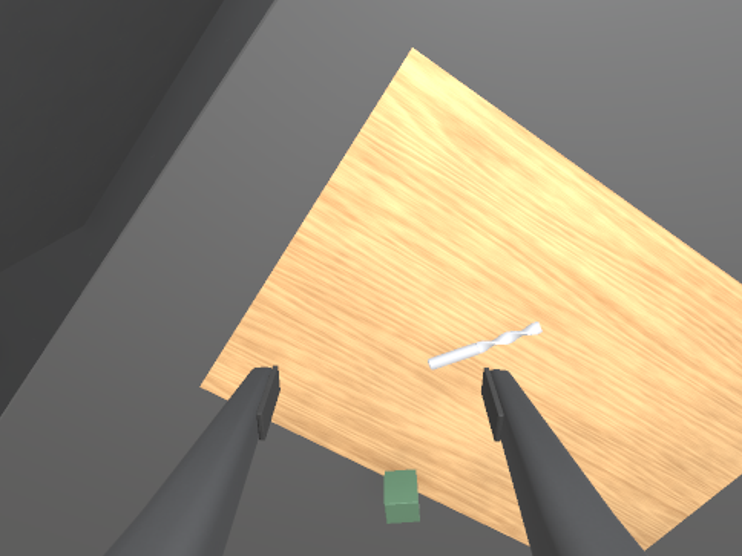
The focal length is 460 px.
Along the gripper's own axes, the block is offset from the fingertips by 1.3 cm to the right, 22.4 cm down and 13.1 cm forward.
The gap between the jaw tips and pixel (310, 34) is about 19.6 cm.
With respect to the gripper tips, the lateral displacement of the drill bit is 6.9 cm to the right.
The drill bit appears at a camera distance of 32.0 cm.
